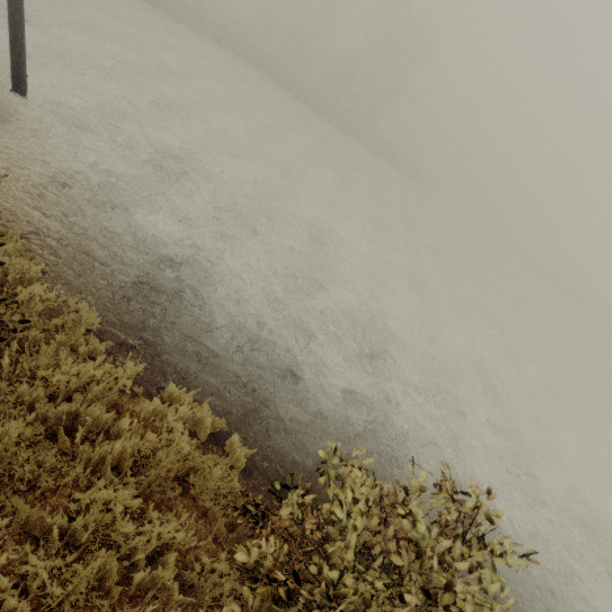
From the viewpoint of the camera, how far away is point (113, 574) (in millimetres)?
3850

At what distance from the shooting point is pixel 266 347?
7.98 metres

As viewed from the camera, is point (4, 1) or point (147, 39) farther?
point (147, 39)

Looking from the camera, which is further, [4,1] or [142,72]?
[142,72]

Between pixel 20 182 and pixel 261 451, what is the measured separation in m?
6.03

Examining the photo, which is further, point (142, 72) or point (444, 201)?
point (444, 201)

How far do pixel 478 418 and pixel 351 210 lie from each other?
39.8ft

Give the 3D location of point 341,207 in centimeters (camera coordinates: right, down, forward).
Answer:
(172, -462, 1932)

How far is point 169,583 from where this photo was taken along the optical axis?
13.3 ft

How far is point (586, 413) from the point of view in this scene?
60.1ft

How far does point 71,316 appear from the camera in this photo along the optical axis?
17.7 ft

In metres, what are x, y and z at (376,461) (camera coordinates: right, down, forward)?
(1.26, 2.68, 7.31)

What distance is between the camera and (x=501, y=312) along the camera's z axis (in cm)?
2320

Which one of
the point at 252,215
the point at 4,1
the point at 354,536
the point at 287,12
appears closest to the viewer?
the point at 354,536

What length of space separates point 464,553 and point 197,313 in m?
5.53

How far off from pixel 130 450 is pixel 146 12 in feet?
98.0

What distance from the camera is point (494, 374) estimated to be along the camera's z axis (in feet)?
48.4

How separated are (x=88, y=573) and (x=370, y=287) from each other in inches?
445

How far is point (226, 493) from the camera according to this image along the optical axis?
5263 mm

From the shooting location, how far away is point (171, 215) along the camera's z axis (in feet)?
31.6

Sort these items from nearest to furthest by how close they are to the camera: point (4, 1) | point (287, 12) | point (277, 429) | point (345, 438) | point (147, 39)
point (277, 429) → point (345, 438) → point (4, 1) → point (147, 39) → point (287, 12)
